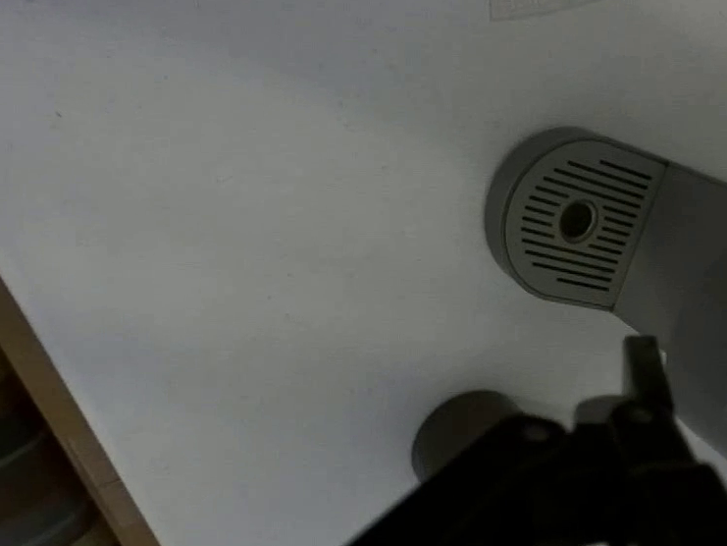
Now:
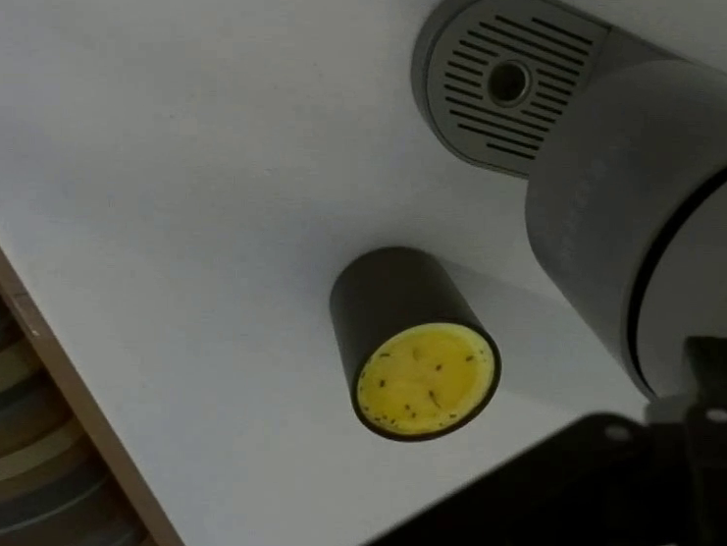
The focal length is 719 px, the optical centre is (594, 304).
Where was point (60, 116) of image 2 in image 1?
[166, 305]
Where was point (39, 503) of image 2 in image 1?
out of view
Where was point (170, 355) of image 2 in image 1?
[258, 525]
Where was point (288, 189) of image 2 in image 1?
[375, 346]
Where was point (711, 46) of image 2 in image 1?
out of view
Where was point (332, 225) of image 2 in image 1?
[414, 375]
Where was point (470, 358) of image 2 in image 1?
hidden
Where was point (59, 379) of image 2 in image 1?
out of view
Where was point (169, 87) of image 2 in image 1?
[268, 265]
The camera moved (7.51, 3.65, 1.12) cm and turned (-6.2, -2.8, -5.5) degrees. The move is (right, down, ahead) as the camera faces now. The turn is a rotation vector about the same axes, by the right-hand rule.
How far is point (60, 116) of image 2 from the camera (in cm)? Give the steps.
Match in image 1: (166, 305)
Lens distortion: small
Without the rotation = (166, 305) rotated by (6.2, 2.8, 5.5) degrees = (214, 189)
Disparity in x = 214 − 60 = 154 px
Pixels from centre = 214 − 594 = -380 px
Depth = (focal length × move right − pixels from centre × move ahead) ÷ disparity = (719 × 7.51 − (-380) × 1.12) ÷ 154 = (5399.69 − (-425.6)) ÷ 154 = 5825.29 ÷ 154 = 37.8 cm
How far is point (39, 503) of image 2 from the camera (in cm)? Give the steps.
Match in image 1: out of view, so can't triangulate
Depth by eye ≈ 52.3 cm
